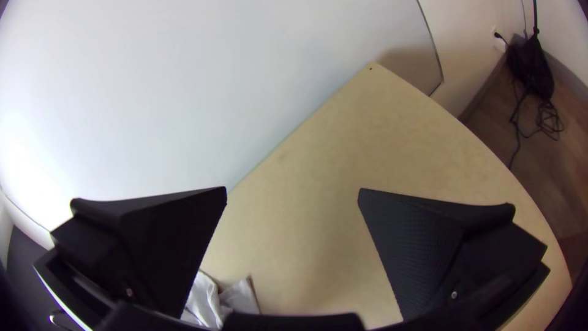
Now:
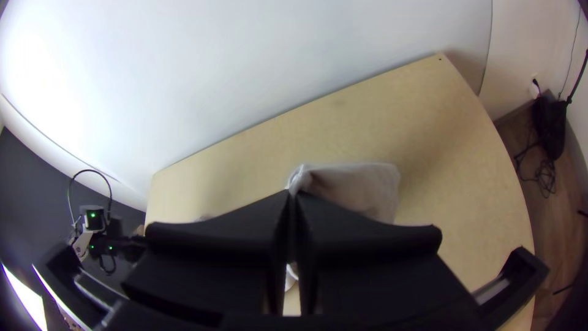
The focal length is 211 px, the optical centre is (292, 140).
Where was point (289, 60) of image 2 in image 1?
[225, 131]
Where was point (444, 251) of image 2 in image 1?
hidden
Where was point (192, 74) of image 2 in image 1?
[152, 165]
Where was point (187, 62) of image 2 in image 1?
[144, 156]
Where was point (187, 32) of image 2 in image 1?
[133, 130]
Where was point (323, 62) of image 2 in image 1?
[257, 121]
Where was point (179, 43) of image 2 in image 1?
[130, 141]
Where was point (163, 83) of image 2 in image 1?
[133, 177]
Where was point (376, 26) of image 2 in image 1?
[291, 66]
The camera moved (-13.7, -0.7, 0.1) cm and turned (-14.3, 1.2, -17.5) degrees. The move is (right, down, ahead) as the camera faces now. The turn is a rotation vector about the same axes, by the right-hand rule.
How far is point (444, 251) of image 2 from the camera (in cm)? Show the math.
Same point in image 1: hidden, so can't triangulate
Depth: about 24.0 cm
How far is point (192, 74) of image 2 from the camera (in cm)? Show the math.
Same point in image 1: (152, 165)
Lens distortion: too large to triangulate
Depth: about 46.7 cm
